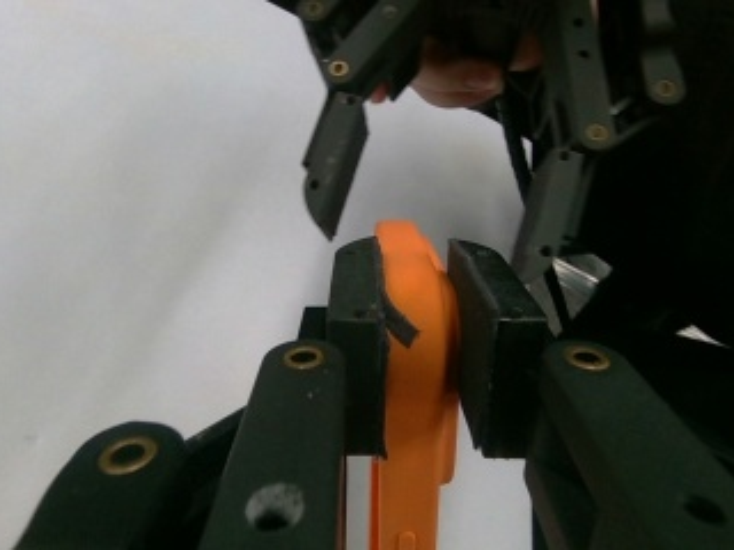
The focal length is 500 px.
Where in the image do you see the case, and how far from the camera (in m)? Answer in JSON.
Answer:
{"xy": [416, 367], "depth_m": 0.094}

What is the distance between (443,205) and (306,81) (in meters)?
0.151

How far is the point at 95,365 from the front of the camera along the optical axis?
0.229m

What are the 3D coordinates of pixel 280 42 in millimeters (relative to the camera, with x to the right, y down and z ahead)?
(-73, -197, 419)

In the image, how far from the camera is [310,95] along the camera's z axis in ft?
1.303

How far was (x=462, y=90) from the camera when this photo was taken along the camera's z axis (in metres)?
0.192

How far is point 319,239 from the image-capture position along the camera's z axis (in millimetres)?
323

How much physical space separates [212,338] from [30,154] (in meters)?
0.145

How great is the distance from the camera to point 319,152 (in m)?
0.149

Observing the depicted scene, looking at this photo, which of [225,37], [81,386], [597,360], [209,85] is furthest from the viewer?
[225,37]

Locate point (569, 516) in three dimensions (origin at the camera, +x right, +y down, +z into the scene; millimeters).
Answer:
(27, 32, 66)

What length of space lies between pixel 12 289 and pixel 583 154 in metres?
0.249

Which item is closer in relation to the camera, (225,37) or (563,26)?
(563,26)

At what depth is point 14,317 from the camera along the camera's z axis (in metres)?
0.226

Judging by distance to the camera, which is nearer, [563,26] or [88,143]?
[563,26]

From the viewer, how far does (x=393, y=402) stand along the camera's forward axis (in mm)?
96

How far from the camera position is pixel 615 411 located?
6.1cm

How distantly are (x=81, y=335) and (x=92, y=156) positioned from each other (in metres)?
0.114
